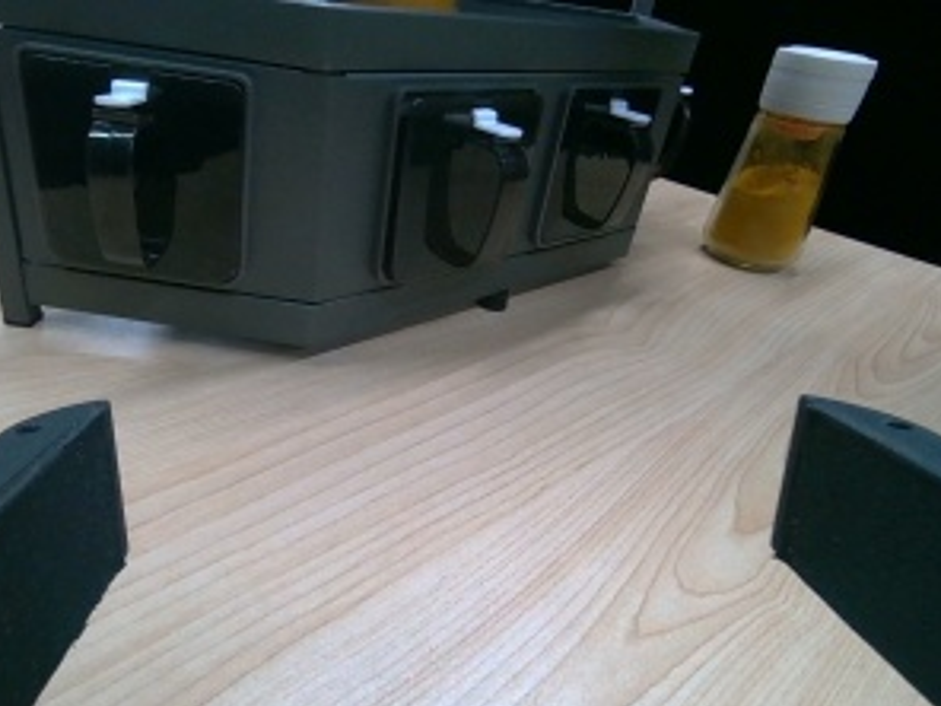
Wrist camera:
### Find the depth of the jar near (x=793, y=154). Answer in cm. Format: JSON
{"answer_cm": 48.2}

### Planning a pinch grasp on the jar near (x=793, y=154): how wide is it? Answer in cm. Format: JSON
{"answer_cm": 5.8}

